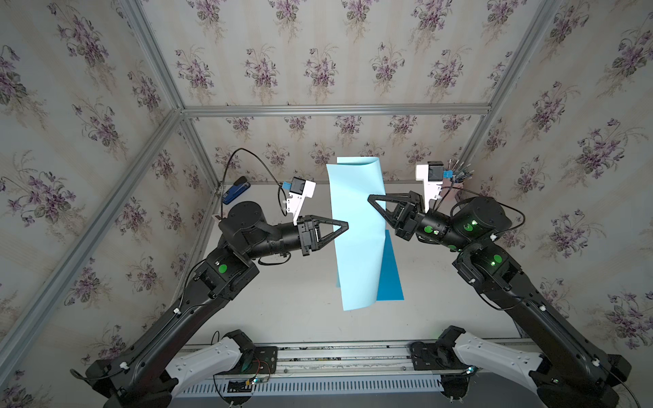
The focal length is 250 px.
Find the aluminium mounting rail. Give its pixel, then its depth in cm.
(393, 360), 76.1 cm
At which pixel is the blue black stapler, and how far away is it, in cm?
(241, 185), 116.9 cm
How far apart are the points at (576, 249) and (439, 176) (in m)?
0.564
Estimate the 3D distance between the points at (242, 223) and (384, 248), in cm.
28.8
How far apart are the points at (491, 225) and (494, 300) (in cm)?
15.9
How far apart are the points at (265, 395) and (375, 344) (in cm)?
34.8
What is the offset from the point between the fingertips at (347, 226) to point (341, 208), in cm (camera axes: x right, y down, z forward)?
-1.1, -3.6, -0.7
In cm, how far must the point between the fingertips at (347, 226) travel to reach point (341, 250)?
5.1
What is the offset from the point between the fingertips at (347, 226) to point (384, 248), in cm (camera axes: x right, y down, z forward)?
7.9, 4.6, 1.1
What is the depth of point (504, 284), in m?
0.419
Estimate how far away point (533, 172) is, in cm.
81.6
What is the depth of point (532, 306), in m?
0.410
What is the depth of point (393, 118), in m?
1.037
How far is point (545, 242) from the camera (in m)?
0.777
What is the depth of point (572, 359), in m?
0.385
